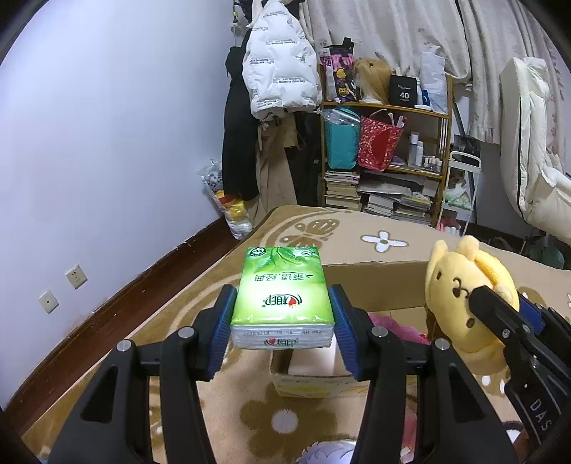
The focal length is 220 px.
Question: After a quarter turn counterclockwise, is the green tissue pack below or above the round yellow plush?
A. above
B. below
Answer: B. below

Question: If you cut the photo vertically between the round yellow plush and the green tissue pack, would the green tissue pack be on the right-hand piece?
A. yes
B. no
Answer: B. no

